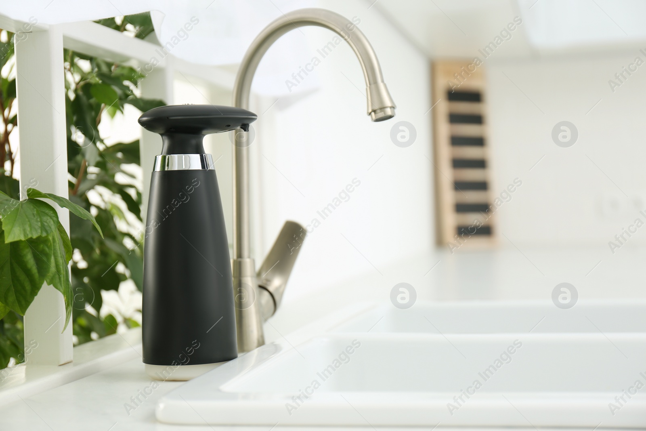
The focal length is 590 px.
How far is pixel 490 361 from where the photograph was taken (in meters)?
0.69

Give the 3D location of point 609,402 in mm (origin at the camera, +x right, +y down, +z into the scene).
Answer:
(184, 121, 379)

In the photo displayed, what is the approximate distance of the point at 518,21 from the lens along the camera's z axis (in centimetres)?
281

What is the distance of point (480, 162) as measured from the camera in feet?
12.4

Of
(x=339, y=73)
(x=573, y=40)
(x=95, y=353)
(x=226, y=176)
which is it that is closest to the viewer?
(x=95, y=353)

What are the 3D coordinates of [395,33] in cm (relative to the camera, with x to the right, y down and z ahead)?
(35, -88, 285)

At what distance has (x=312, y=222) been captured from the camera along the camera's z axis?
1.74m

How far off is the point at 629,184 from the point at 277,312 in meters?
3.34

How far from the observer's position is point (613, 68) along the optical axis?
12.3 ft

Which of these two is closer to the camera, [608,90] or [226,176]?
[226,176]

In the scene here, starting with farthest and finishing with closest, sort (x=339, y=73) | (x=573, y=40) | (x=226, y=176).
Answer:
1. (x=573, y=40)
2. (x=339, y=73)
3. (x=226, y=176)

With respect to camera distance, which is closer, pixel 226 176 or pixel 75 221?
pixel 75 221

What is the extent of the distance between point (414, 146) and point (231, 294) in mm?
2793

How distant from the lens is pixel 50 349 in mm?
615

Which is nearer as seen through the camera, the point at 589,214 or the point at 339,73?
the point at 339,73

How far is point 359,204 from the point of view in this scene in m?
2.18

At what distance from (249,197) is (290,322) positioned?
11.0 inches

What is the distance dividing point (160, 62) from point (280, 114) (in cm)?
68

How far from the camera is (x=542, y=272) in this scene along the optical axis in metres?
1.79

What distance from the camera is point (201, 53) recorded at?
935mm

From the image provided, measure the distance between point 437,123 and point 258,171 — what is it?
7.95ft

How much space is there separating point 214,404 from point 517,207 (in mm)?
3673

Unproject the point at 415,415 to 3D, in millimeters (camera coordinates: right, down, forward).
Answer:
(61, 131, 387)
